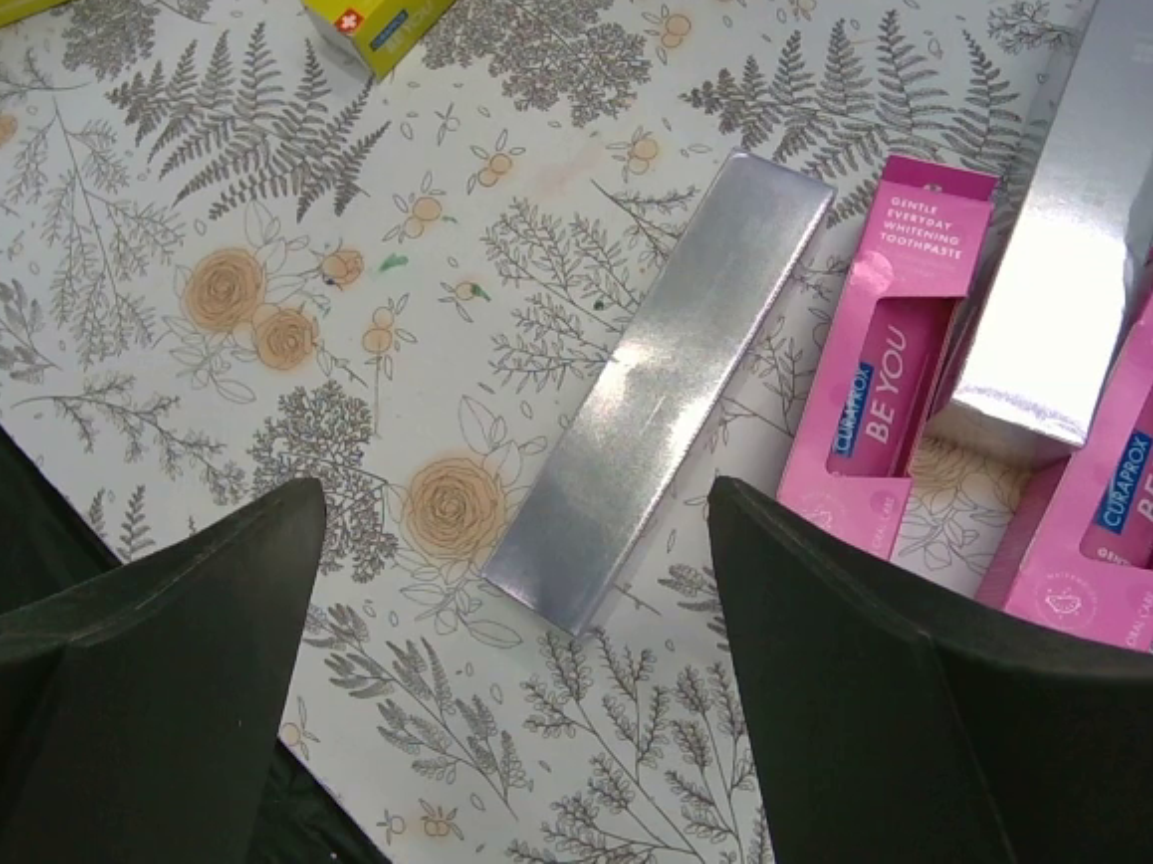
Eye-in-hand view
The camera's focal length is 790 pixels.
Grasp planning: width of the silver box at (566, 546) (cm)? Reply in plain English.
roughly 3.6 cm
